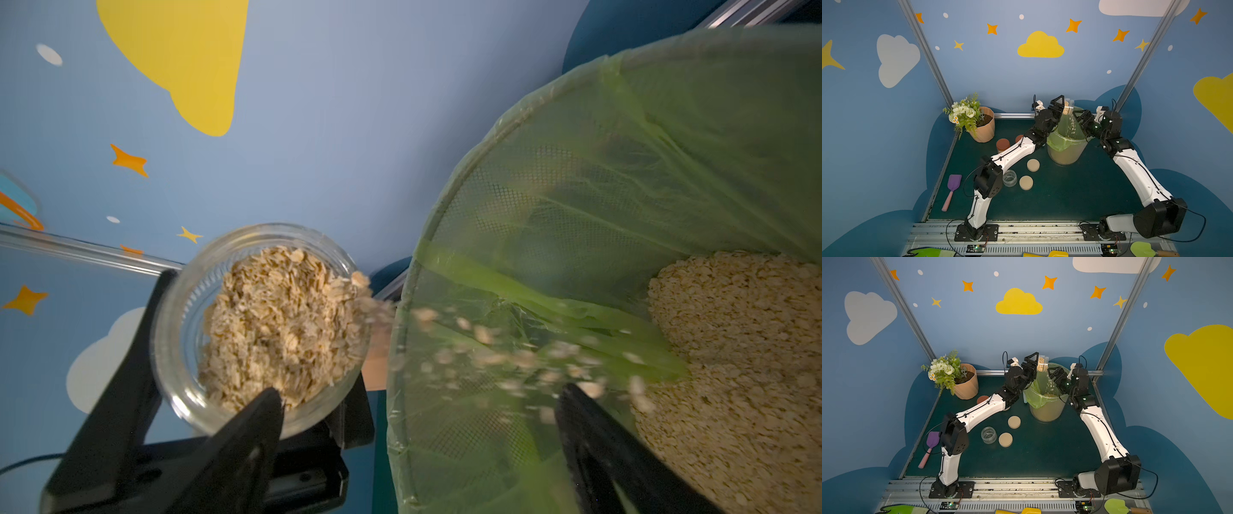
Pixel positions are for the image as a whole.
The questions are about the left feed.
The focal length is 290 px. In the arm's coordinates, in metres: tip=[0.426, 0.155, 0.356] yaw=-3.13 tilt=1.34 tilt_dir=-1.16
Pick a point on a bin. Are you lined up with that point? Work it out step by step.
Bin: at (449, 209)
Spot straight below the gripper: (758, 447)
Error right in the image ≈ -0.045 m
Error up in the image ≈ 0.147 m
Image right, in the arm's axes = (cos(yaw), sin(yaw)) = (cos(-3.13), sin(-3.13)) = (-1.000, -0.012)
Image up, in the arm's axes = (-sin(yaw), cos(yaw)) = (0.012, -1.000)
Move = error right × image right + error up × image up = -0.045 × (-1.000, -0.012) + 0.147 × (0.012, -1.000) = (0.047, -0.146) m
Goal = tip + move = (0.426, 0.155) + (0.047, -0.146) = (0.473, 0.009) m
Length of the move = √(0.047² + (-0.146)²) = 0.153 m
Lined up (within 0.02 m)? 0.153 ≥ 0.02, so no
